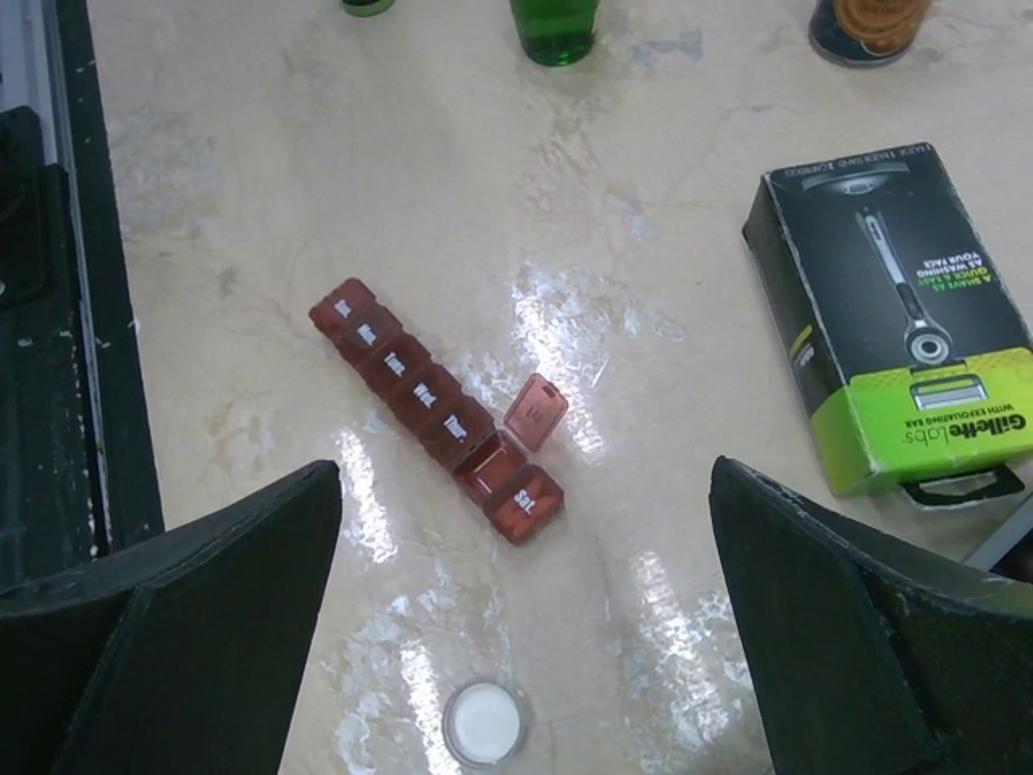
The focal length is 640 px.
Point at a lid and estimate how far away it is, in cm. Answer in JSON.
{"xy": [481, 725], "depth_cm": 31.6}
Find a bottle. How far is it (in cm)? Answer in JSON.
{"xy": [862, 33], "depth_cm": 43.0}
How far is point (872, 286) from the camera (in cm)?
32.8
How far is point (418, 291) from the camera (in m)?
0.422
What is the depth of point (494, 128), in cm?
47.0
